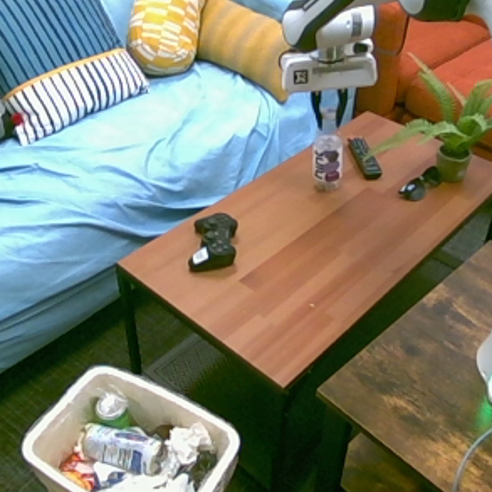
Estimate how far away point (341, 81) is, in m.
1.40
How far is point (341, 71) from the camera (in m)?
1.39
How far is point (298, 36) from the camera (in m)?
1.21
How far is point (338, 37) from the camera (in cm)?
122.0
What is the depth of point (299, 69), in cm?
138.3
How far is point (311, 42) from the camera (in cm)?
120.0
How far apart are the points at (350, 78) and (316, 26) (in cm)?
26.6
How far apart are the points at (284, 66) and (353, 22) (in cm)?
21.5
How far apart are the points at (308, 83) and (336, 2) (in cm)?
32.4
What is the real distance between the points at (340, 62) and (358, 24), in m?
0.16
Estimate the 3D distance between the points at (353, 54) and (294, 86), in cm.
13.7
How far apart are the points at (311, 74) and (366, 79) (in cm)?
11.9
